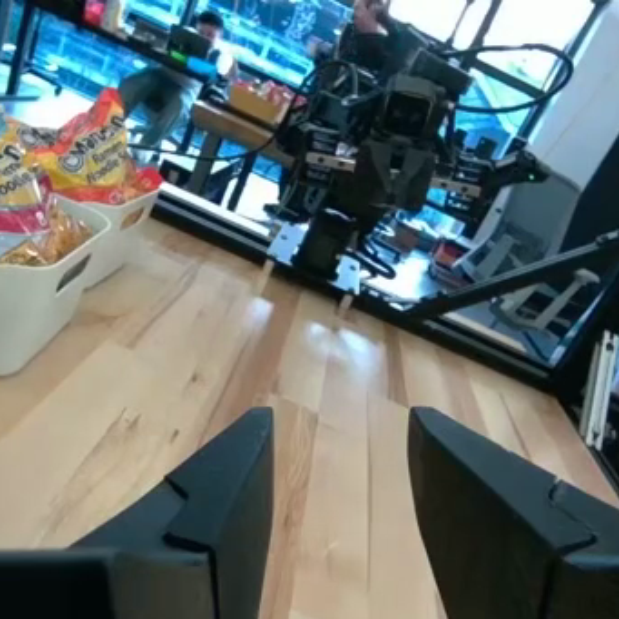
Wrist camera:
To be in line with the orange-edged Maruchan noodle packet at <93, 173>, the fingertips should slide 16.7 centimetres to the left.
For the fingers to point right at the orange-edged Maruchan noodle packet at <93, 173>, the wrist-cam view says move up.
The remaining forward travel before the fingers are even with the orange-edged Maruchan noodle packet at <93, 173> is 38.9 centimetres.
